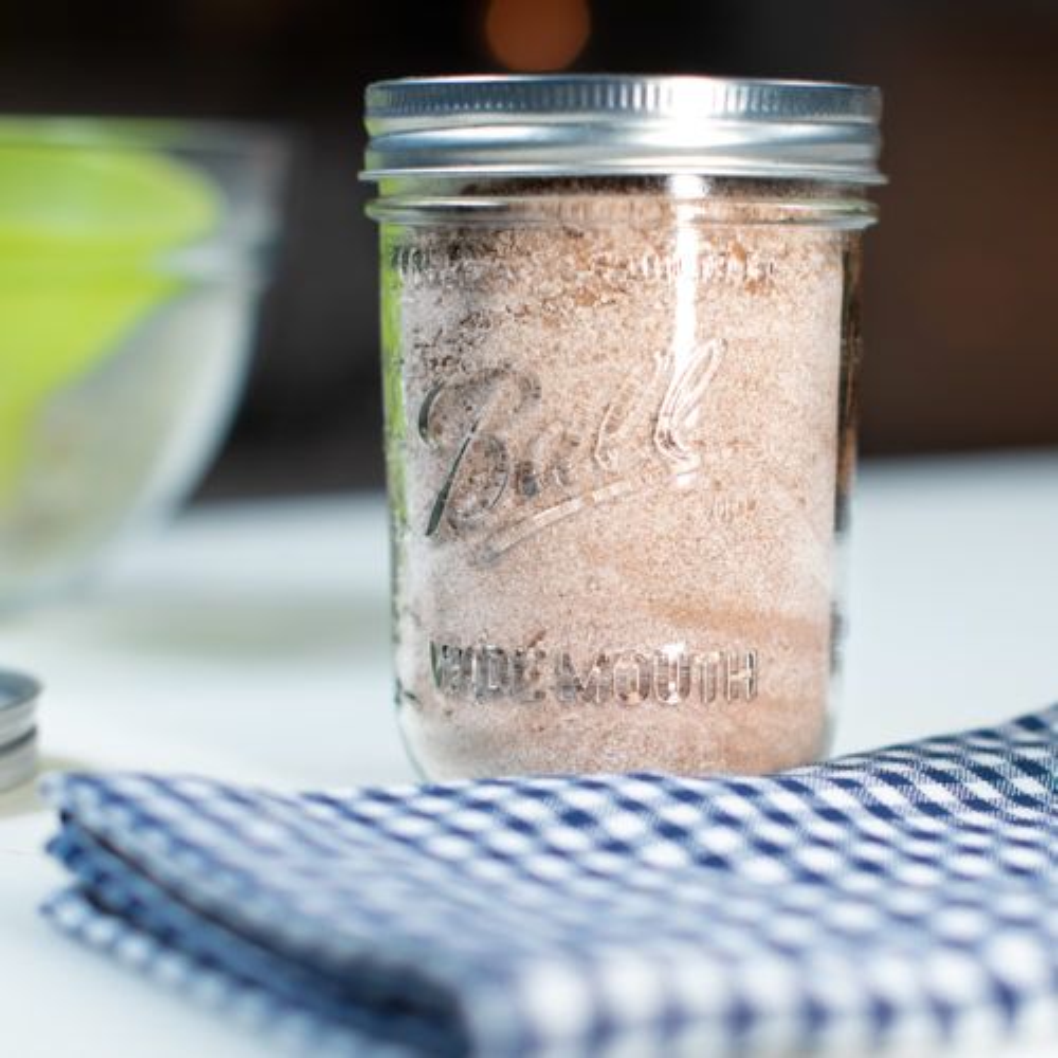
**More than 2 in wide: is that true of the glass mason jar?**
yes

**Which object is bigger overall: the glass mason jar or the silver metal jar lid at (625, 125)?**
glass mason jar

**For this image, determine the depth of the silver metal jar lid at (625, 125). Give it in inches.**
20.6

